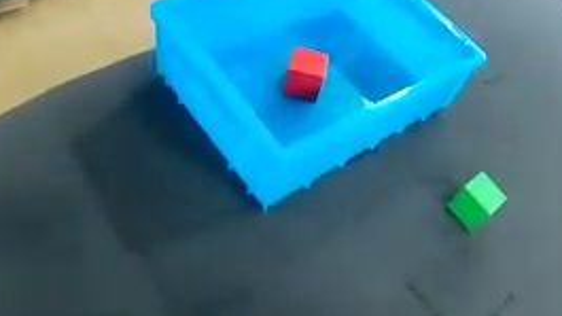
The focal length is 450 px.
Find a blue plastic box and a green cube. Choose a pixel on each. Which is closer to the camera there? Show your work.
Blue plastic box: pixel (401, 62), depth ~ 41.6 cm
Green cube: pixel (478, 200), depth ~ 32.5 cm
Depths: 32.5 < 41.6
Closer: green cube
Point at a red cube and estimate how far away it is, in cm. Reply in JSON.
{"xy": [308, 66], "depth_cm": 33.4}
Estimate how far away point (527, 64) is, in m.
0.51
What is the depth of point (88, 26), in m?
1.24
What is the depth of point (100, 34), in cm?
124.2
